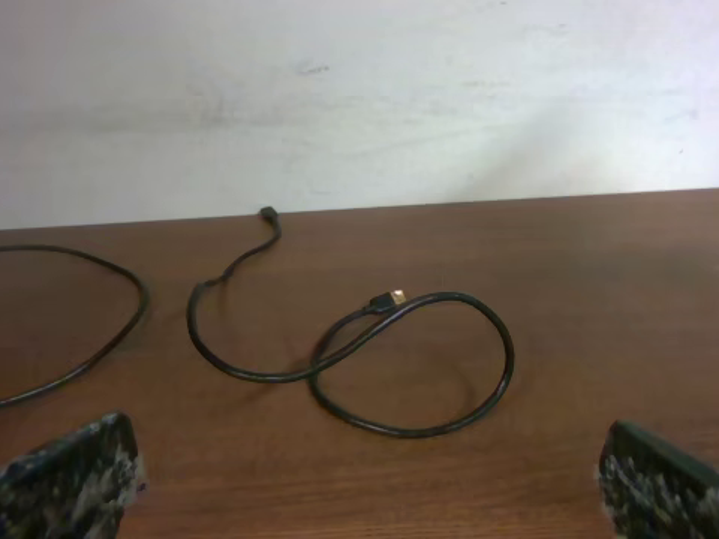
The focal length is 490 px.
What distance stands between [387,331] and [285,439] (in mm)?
127

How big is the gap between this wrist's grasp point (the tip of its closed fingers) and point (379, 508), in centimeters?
19.6

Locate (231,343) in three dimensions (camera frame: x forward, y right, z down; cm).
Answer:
(40.2, -10.4, 6.1)

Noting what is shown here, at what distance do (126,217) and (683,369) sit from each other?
2.051ft

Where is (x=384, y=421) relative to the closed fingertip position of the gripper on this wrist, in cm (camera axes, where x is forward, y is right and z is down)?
(22.3, 1.4, 6.6)

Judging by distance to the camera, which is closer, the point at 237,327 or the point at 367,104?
the point at 237,327

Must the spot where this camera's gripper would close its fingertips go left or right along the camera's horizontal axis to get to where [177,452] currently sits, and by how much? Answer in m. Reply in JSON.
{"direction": "left", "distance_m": 0.117}

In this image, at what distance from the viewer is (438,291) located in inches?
17.61

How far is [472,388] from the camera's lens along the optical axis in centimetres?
33.8

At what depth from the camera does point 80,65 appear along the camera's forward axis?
54.4 cm

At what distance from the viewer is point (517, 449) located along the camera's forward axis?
0.953 feet

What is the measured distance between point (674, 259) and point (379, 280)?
0.961ft

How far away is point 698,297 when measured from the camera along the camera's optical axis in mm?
410

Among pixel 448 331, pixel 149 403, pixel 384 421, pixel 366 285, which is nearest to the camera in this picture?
pixel 384 421

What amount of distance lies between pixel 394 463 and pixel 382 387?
0.066m

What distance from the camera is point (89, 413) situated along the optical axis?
0.342 metres

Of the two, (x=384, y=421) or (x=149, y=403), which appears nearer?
(x=384, y=421)

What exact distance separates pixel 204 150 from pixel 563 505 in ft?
1.713

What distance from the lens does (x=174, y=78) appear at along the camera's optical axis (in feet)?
1.804

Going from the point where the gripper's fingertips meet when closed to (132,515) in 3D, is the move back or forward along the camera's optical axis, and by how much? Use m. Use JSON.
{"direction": "forward", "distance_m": 0.177}

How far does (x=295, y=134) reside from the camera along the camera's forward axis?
22.88 inches

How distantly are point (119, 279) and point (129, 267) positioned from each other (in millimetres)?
25

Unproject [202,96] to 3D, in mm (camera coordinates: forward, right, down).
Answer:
(560, -178, -197)

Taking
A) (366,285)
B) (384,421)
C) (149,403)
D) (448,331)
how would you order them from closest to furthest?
1. (384,421)
2. (149,403)
3. (448,331)
4. (366,285)

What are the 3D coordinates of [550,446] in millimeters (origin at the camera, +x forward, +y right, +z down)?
(291, 117, 108)

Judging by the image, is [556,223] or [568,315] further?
[556,223]

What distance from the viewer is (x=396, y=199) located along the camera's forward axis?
623 millimetres
